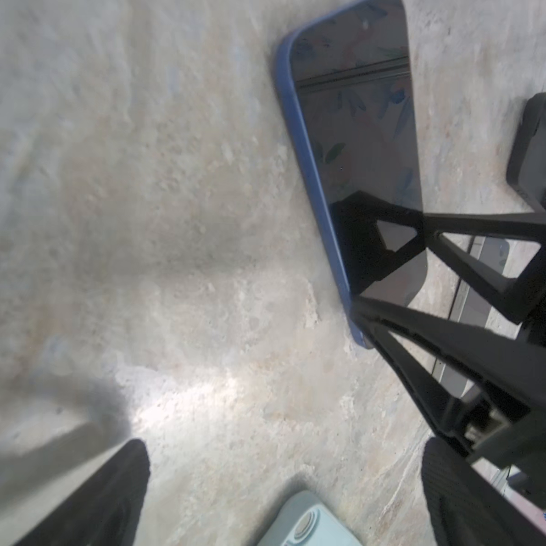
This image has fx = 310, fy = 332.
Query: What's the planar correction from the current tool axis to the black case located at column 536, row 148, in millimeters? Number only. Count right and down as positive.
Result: (243, -60)
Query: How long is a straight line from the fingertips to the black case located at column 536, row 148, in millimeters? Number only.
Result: 352
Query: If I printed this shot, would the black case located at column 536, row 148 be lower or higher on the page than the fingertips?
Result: higher
